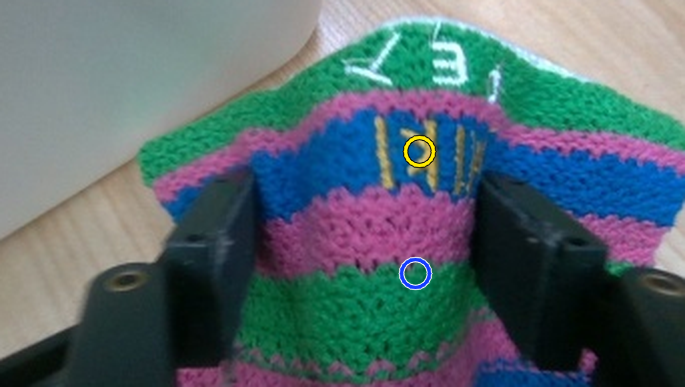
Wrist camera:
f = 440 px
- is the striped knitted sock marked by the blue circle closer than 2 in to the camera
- No
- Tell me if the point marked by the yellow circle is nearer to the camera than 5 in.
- Yes
